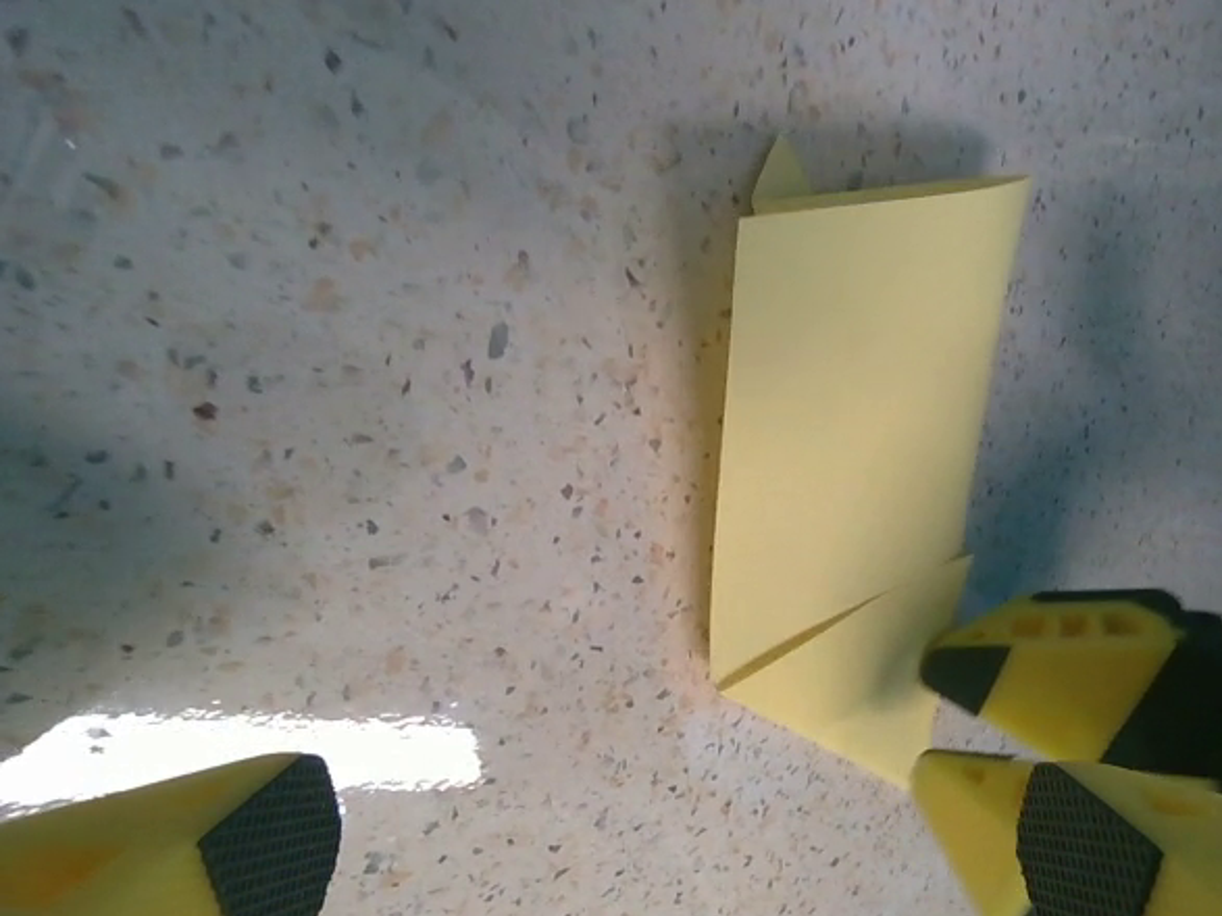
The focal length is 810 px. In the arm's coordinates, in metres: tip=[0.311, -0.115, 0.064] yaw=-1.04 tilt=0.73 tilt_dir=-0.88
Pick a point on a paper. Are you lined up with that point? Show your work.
Paper: at (867, 311)
Spot straight below the gripper: (453, 617)
Offset right in the image ≈ 0.092 m
Offset up in the image ≈ 0.041 m
Image right, in the arm's axes = (cos(yaw), sin(yaw)) = (cos(-1.04), sin(-1.04)) = (0.506, -0.862)
Image up, in the arm's axes = (-sin(yaw), cos(yaw)) = (0.862, 0.506)
Move = offset right · image right + offset up · image up = 0.092 · (0.506, -0.862) + 0.041 · (0.862, 0.506) = (0.082, -0.059) m
Goal = tip + move = (0.311, -0.115) + (0.082, -0.059) = (0.393, -0.174) m
Length of the move = √(0.082² + (-0.059)²) = 0.101 m
Lined up (within 0.02 m)? 0.101 ≥ 0.02, so no
